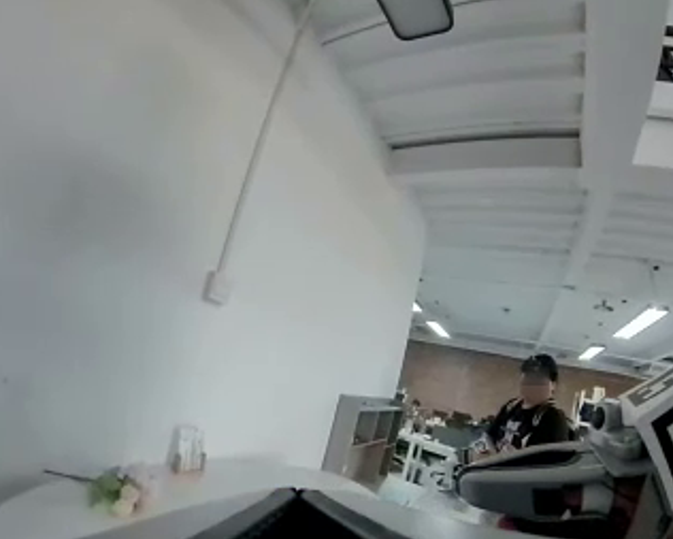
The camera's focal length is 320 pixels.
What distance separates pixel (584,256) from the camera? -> ~91.2 inches
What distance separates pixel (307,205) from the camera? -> ~53.9 inches
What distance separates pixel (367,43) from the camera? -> ~54.5 inches
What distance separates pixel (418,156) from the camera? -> ~77.4 inches
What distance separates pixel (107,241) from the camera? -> ~26.9 inches
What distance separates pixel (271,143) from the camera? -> ~46.2 inches
